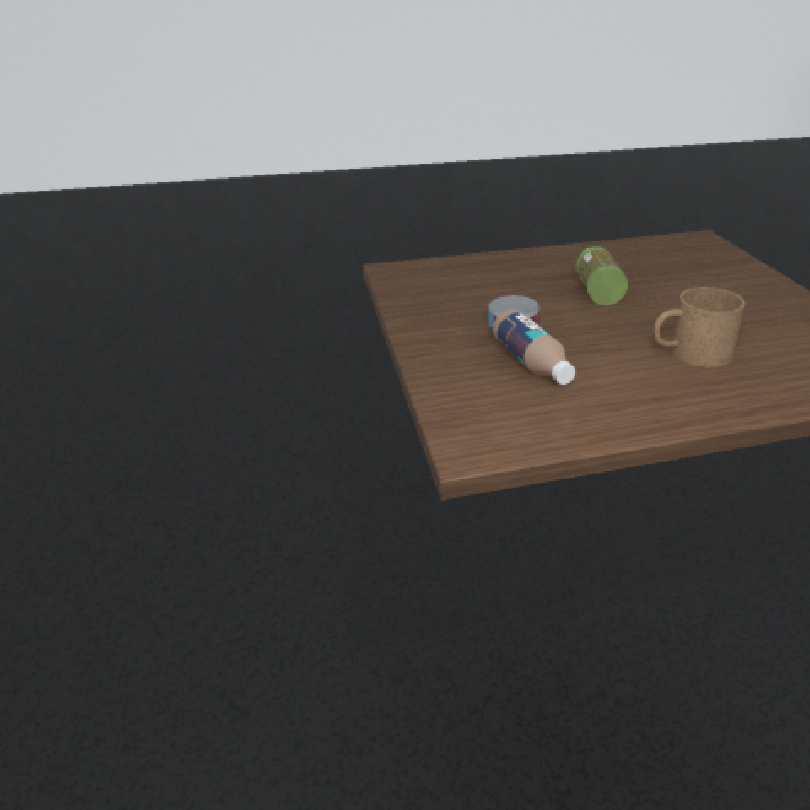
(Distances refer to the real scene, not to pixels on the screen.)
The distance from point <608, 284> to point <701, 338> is 23.7 cm.
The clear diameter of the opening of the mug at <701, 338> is 8.4 cm.
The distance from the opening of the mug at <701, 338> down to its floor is 8.4 cm.
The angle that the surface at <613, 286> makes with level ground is 90°.
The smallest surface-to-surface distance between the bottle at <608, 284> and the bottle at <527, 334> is 16.8 cm.
